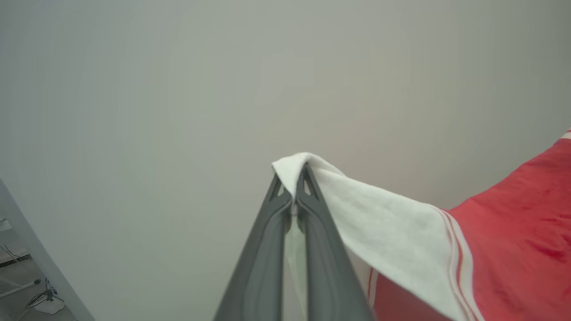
Operator: What's the length of the vector from the pale blank wall at pixel x=178, y=89 to point x=251, y=61 (centimetres)?
Robot: 11.9 centimetres
Operator: I want to know how far point x=220, y=114 is from the camera. Give it in centimetres.
Robot: 34.3 centimetres
Operator: How far away does the pale blank wall at pixel x=178, y=89 sit from the point where this was shot (centimetres)?
Robot: 33.0 centimetres
Operator: What distance is point x=222, y=158 from the camera at (centimetres)?
Robot: 36.2 centimetres
Operator: From this vantage point, how far off is point x=251, y=61 (centimetres)?
Robot: 33.5 centimetres
Operator: Quick one: depth of point x=366, y=46 (centimetres)?
Robot: 35.7 centimetres
Operator: Please determine how far apart point x=220, y=114 and point x=324, y=94 are. Give it in centimetres.
Robot: 17.3 centimetres
